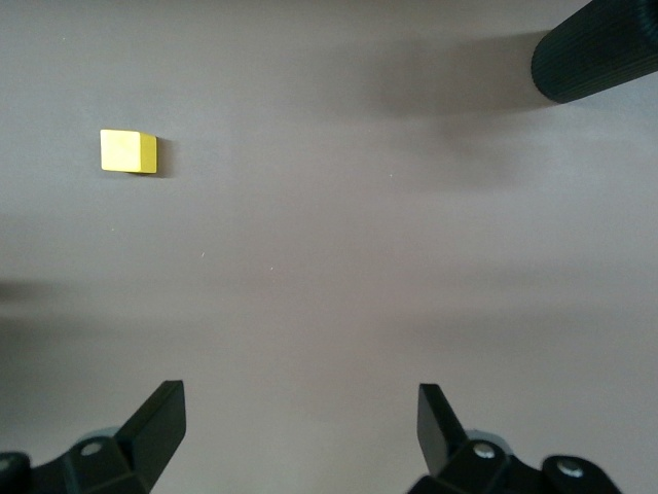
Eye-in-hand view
sensor-to-block located at (129,152) distance (centimetres) = 48.5
farther from camera (the surface at (620,73) vs the surface at (443,254)) = surface at (443,254)
the surface at (9,263) vs the surface at (434,407) nearer camera = surface at (434,407)
the surface at (421,69) depth (centimetres) = 51.3
depth of the surface at (296,469) (centimetres) = 60.1
range to the surface at (92,319) (centimetres) = 57.0
the block located at (129,152) to the surface at (443,254) dist (centimetres) = 42.7
